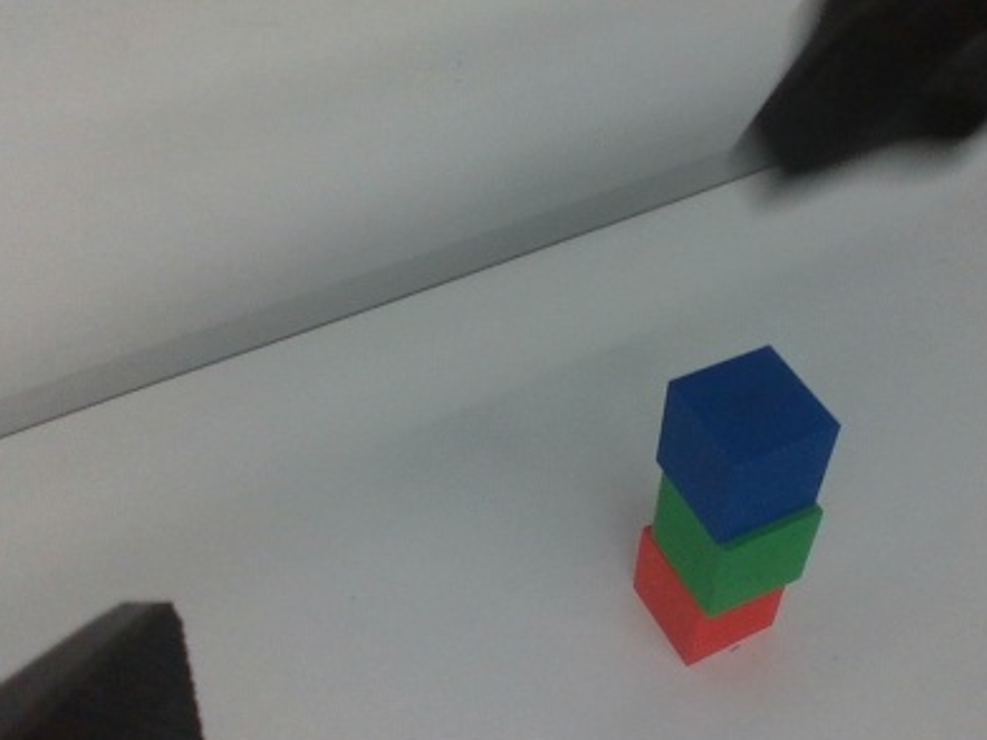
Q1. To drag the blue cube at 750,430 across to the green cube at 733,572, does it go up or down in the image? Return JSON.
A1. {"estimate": "down"}

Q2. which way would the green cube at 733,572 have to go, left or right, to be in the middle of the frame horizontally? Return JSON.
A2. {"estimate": "left"}

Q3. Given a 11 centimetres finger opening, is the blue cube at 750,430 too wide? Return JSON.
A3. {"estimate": false}

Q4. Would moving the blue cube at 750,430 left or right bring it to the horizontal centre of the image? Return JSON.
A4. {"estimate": "left"}

